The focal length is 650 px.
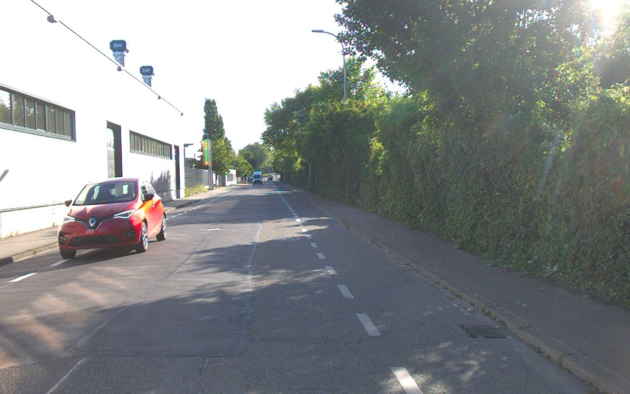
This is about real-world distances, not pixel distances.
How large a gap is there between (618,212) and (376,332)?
11.5 feet

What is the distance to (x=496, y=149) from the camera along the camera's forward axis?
12.2 metres

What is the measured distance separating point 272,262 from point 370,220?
10.00 m

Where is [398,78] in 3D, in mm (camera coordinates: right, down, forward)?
(1660, -2237, 12783)

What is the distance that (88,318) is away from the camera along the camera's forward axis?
711cm

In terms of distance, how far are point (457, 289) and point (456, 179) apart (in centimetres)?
536

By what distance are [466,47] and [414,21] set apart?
134cm

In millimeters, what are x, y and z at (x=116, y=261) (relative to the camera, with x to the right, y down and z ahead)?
(-3720, 1157, 12127)

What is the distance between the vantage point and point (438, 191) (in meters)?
16.1

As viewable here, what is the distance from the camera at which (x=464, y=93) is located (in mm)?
12321

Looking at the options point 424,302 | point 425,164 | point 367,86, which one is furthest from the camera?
point 367,86

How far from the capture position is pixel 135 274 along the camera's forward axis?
10.3 meters

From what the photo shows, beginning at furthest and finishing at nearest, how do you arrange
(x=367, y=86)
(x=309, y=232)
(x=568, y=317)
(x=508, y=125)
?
(x=367, y=86)
(x=309, y=232)
(x=508, y=125)
(x=568, y=317)

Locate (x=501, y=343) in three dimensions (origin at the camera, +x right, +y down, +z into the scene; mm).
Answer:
(1809, 1357, 6337)

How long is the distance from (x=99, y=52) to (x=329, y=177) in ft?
60.4

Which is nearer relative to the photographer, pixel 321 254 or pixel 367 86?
pixel 321 254

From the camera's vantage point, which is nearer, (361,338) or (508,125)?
(361,338)

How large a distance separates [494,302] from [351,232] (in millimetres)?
10207

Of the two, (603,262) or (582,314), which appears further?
(603,262)

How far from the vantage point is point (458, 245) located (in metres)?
13.2

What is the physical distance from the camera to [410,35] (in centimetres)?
1307

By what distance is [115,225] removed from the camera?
1335cm

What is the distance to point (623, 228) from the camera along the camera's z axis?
785cm
